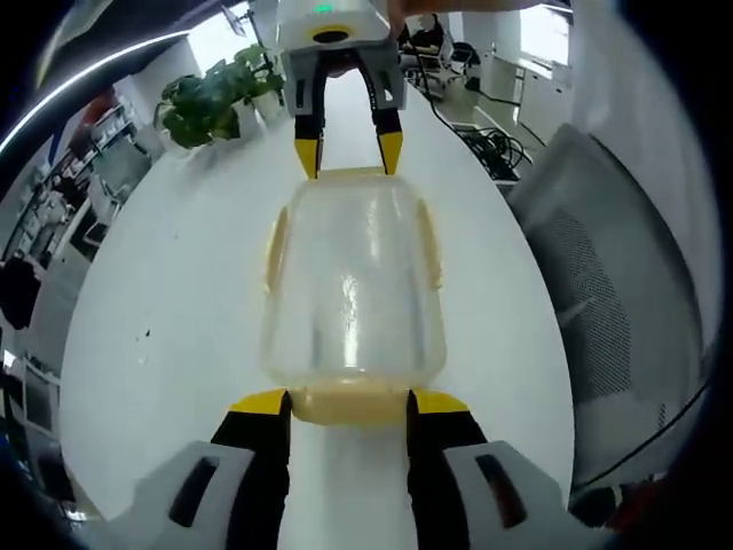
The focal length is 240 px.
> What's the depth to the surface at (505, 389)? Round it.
20 centimeters
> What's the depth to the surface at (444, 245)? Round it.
29 centimeters
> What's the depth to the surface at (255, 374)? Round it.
24 centimeters
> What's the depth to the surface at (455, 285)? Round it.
26 centimeters
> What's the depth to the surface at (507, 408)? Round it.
18 centimeters
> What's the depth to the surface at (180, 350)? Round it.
27 centimeters
